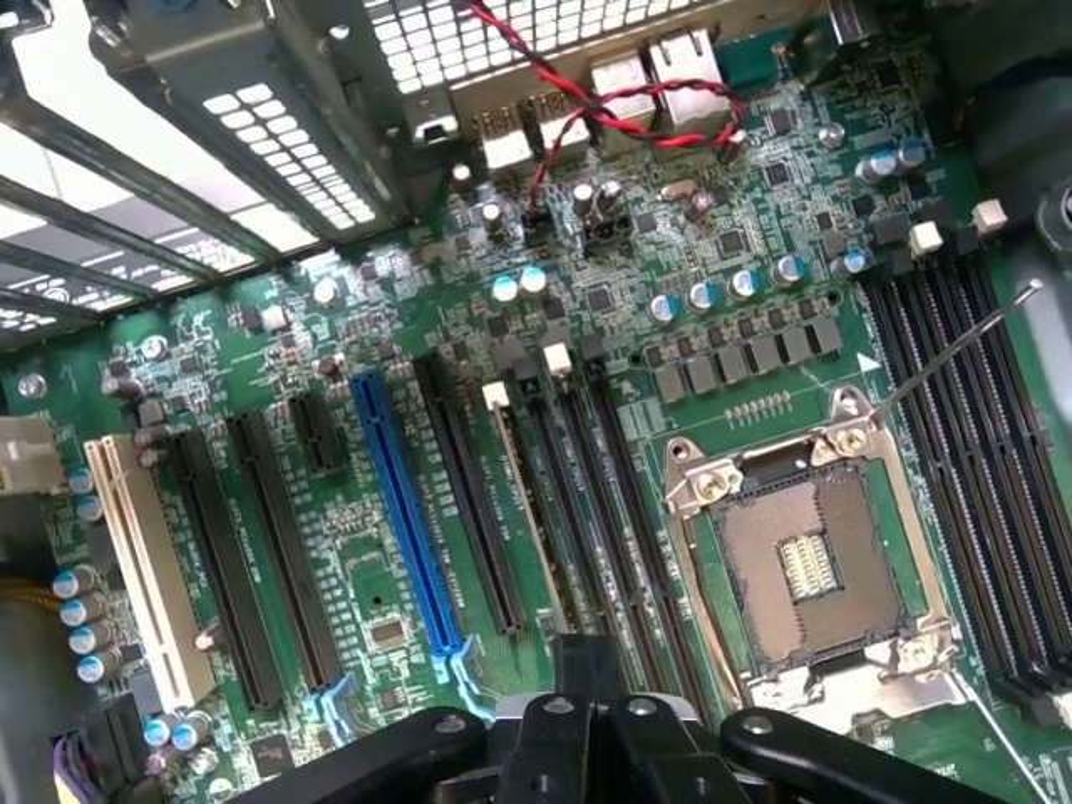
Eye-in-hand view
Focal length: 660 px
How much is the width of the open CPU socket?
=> 78 mm
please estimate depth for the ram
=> 207 mm
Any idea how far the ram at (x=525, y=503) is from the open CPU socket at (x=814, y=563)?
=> 95 mm
